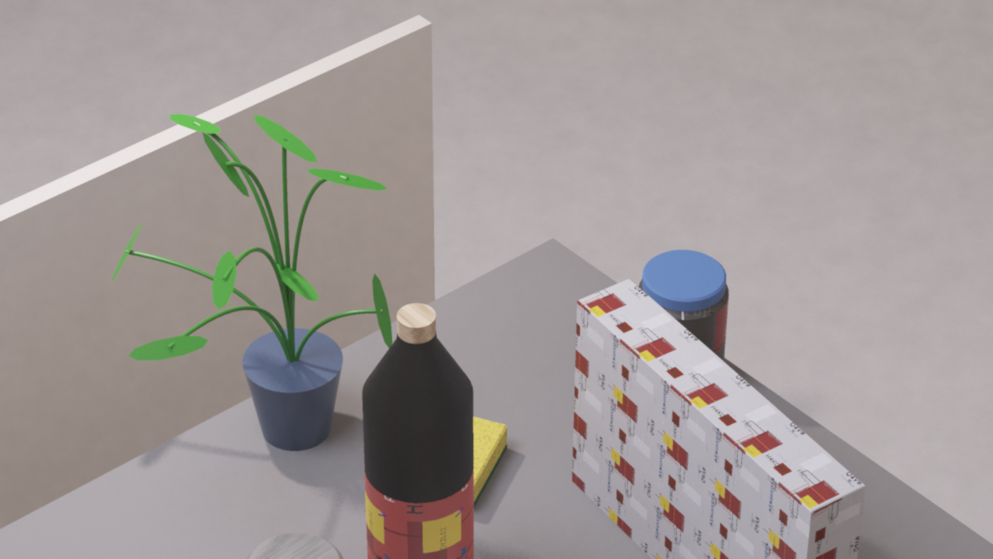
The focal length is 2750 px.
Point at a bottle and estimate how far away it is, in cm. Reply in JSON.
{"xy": [418, 447], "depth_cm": 214.0}
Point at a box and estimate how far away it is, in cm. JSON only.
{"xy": [696, 446], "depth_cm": 221.3}
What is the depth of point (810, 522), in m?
2.104
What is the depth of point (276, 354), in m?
2.437
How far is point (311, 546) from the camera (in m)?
2.310
